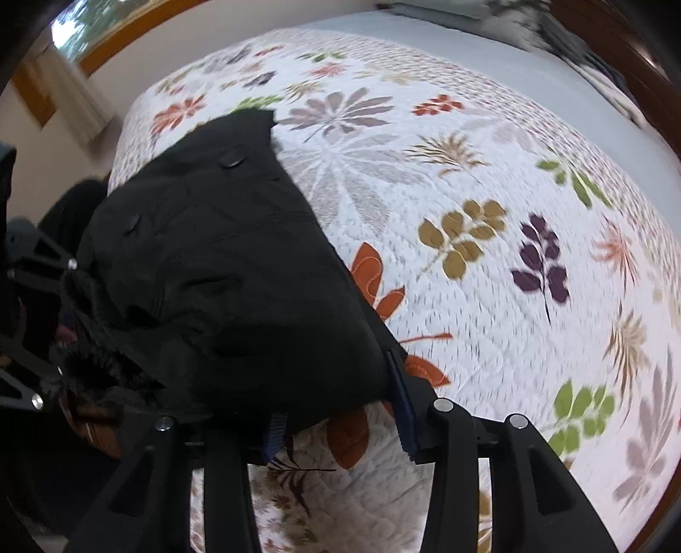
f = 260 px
**Question:** how far apart point (477, 251) and the quilt @ (489, 192)
Give it in millimetres. Format: JSON
**Answer:** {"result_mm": 77}

**Question:** Depth estimate for the pants @ (238, 272), please. Give it in millimetres. Format: JSON
**Answer:** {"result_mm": 102}

**Question:** What is the distance between the camera and point (477, 251)? Give it in millimetres. Format: JSON
**Answer:** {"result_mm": 187}

**Question:** is the quilt @ (489, 192) further away than 500mm from cam
Format: JSON
**Answer:** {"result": false}

**Question:** From where the camera stands, is point (539, 348) or point (330, 113) closer? Format: JSON
**Answer:** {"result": "point (539, 348)"}

**Question:** does point (246, 320) sit closer to the lens than point (320, 483) does
Format: JSON
**Answer:** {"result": true}

**Question:** For the log: distance between point (246, 320) and the pants @ (238, 272)? Give it in millimetres. Format: JSON
**Answer:** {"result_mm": 22}

